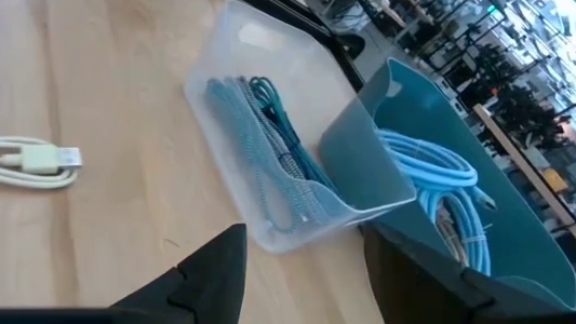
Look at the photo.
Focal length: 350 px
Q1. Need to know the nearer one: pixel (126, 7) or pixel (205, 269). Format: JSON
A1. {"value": "pixel (205, 269)"}

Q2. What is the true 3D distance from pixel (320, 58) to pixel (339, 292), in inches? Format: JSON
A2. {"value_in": 17.5}

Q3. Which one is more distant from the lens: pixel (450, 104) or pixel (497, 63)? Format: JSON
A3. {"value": "pixel (497, 63)"}

